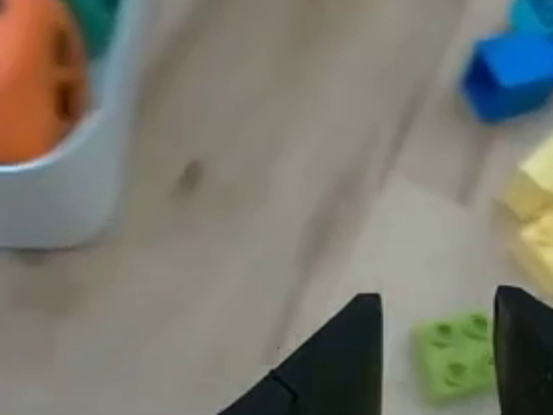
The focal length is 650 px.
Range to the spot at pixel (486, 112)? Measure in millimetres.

~323 mm.

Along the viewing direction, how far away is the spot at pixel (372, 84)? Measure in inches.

~13 in.

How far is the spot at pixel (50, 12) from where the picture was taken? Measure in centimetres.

~26 cm.

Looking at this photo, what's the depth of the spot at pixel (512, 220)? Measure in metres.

~0.31 m.

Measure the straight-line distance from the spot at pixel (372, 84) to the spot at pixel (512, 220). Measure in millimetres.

~103 mm.

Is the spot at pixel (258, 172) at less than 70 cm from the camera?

Yes.

